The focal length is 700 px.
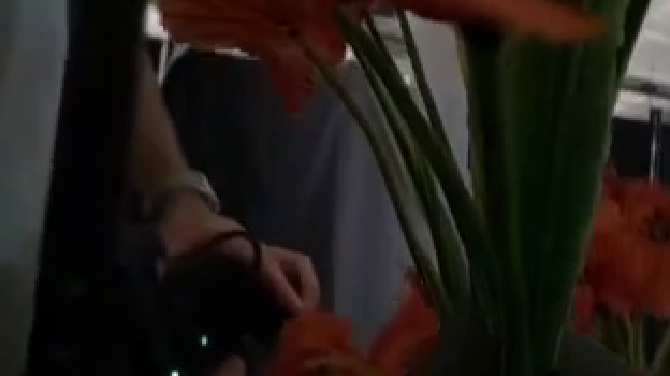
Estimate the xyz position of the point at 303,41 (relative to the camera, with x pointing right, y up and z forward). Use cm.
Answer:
(-0.4, 2.1, 10.6)

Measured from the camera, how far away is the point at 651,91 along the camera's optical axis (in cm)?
412.7

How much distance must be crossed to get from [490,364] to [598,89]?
3.7 cm

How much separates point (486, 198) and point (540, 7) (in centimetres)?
2.5

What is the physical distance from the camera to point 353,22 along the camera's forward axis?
0.100 metres

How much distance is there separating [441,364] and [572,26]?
0.044 meters

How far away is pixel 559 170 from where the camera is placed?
87 mm

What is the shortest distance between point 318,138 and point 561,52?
199.4 cm

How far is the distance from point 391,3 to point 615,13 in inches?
1.13

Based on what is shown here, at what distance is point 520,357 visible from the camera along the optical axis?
0.082 m

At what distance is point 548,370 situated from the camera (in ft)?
0.256

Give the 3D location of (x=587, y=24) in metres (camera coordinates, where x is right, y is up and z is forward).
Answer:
(0.032, 0.020, 0.085)

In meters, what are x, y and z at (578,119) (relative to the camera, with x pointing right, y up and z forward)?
(0.031, 0.009, 0.087)

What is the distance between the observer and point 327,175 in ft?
6.745

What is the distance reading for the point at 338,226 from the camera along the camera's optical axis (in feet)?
6.641

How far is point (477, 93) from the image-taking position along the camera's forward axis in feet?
0.295

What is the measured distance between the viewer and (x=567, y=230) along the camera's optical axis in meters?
0.087

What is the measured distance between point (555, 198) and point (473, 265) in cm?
1.4
